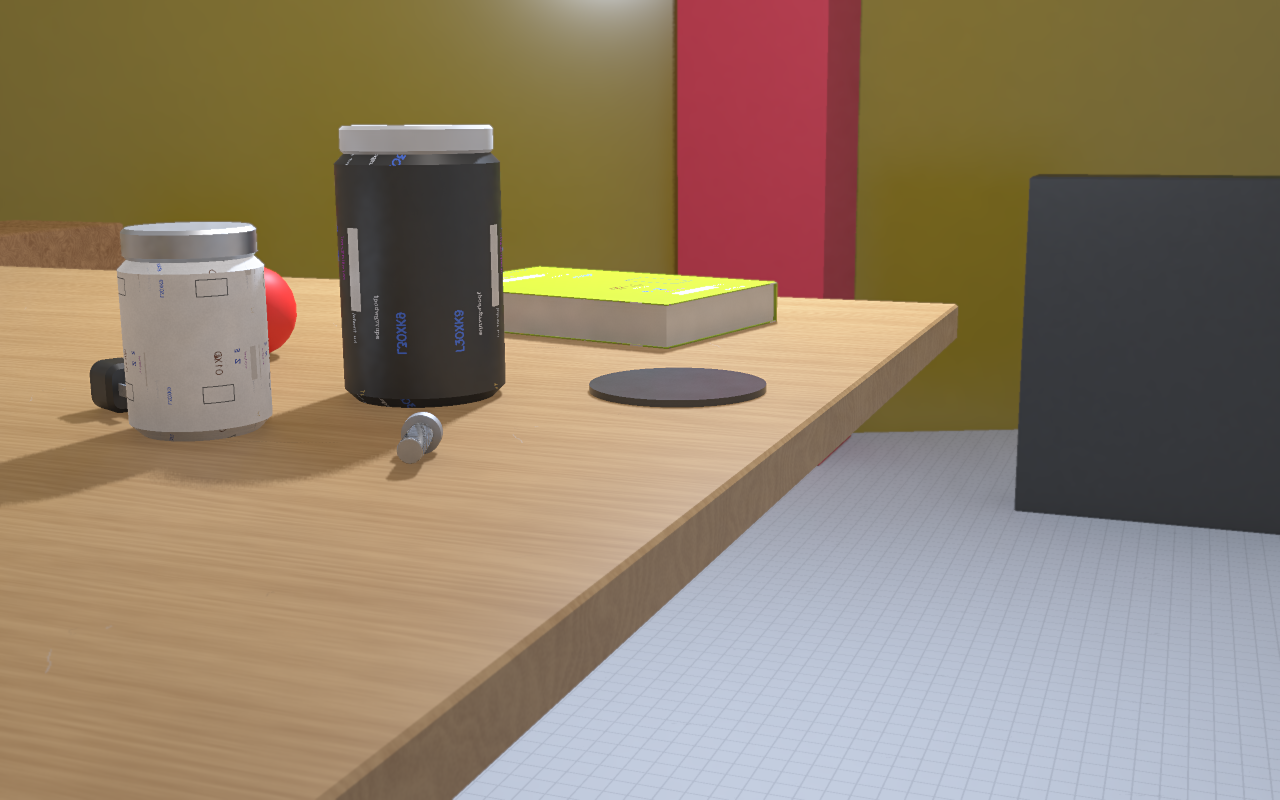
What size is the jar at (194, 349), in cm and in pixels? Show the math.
Physical size ≈ 10.4 cm
Opposite edges: (187, 222), (200, 440)
Size in the image = √((200 − 187)² + (440 − 222)²) = 218 px
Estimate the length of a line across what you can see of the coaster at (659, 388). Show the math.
Physical size ≈ 9.8 cm
Opposite edges: (589, 388), (765, 388)
Size in the image = 765 − 589 = 176 px
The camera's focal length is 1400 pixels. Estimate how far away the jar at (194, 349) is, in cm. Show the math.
Depth = focal length × physical size ÷ size in the image = 1400 × 10.4 ÷ 218 = 66.8 cm
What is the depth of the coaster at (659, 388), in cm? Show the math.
Depth = focal length × physical size ÷ size in the image = 1400 × 9.8 ÷ 176 = 78.0 cm
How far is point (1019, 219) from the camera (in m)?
3.642
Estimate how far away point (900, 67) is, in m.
3.549
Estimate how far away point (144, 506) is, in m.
0.564
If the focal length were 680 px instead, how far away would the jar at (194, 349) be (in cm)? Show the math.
Depth = focal length × physical size ÷ size in the image = 680 × 10.4 ÷ 218 = 32.4 cm
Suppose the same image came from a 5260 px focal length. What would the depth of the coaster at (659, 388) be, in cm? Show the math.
Depth = focal length × physical size ÷ size in the image = 5260 × 9.8 ÷ 176 = 292.9 cm
